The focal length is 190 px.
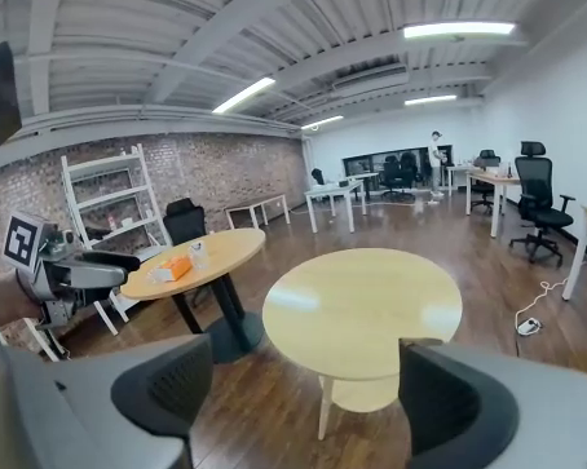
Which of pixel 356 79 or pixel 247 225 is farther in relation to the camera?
pixel 247 225

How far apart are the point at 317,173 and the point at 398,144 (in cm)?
263.3

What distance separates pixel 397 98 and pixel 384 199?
2893 mm

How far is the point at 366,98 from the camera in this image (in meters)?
4.766

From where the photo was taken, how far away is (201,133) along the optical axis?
3511mm

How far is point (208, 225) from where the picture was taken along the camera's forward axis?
367.7 cm

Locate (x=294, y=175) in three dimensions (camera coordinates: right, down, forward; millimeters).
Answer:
(15, -1981, 6355)

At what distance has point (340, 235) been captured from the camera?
3.106 m

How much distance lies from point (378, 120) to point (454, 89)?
2.343 meters

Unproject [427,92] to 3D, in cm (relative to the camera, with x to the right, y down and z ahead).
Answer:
(350.6, -383.6, 389.7)

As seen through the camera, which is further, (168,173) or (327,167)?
(327,167)

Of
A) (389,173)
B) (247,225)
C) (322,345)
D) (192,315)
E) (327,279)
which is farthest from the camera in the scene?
(389,173)

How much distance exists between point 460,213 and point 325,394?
12.503 feet

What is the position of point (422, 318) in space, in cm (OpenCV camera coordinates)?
(30.4, 19.8, 38.6)

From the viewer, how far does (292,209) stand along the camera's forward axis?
20.194 ft

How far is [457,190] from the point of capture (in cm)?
456.5

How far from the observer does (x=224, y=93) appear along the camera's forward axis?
10.420 ft

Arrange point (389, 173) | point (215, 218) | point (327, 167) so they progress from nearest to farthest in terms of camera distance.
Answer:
point (215, 218) < point (389, 173) < point (327, 167)

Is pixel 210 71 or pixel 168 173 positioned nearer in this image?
pixel 210 71

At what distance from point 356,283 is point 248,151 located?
479.4cm

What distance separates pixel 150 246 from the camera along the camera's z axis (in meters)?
2.751

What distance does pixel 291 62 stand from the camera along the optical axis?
2667 mm

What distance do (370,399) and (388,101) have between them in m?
6.351
